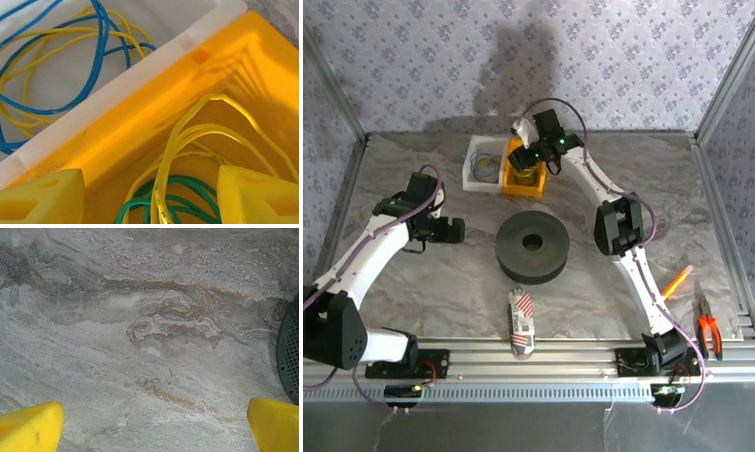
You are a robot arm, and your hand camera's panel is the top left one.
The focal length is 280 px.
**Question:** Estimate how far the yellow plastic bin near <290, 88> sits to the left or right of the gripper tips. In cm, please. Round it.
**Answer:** Should be 6 centimeters to the right.

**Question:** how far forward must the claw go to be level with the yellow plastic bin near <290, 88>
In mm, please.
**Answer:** About 39 millimeters.

